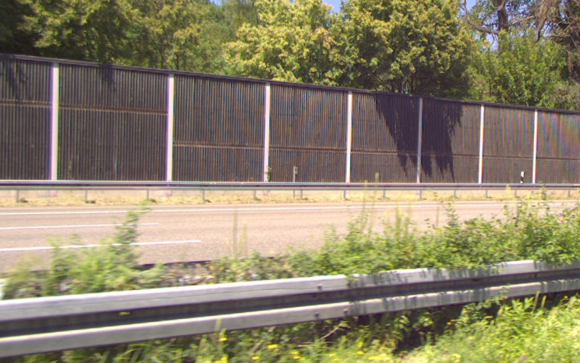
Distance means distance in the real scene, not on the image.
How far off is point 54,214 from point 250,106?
703 inches

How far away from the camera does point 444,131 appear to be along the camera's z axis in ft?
94.4

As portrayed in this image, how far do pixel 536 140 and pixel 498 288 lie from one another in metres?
29.6

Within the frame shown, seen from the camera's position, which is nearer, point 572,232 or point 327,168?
point 572,232

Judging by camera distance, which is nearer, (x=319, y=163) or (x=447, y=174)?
(x=319, y=163)

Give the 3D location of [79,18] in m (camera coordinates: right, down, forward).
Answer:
(-7.52, -5.73, 22.14)

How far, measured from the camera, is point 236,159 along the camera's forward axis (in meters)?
24.8

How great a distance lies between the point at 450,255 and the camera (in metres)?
4.35

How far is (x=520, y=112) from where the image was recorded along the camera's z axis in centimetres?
3064

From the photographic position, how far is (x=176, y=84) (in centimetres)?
2376

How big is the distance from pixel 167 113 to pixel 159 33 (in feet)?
78.9

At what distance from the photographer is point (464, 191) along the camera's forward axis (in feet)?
90.9

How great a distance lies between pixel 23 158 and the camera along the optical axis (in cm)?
2200

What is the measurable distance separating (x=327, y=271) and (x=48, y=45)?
75.8ft

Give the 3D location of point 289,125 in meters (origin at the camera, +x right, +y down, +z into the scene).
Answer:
(0.04, -2.38, 25.56)

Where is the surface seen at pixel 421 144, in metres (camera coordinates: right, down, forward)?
(6.60, -1.79, 28.21)

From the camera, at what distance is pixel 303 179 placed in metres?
23.7

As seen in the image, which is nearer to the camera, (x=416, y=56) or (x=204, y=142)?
(x=204, y=142)

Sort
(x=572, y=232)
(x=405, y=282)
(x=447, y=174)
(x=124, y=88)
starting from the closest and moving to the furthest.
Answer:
(x=405, y=282) < (x=572, y=232) < (x=124, y=88) < (x=447, y=174)

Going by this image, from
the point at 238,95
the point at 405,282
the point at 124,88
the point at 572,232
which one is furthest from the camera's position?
the point at 238,95

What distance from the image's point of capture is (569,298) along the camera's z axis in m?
4.62

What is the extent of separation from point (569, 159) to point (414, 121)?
11600mm

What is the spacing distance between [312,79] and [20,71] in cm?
1210
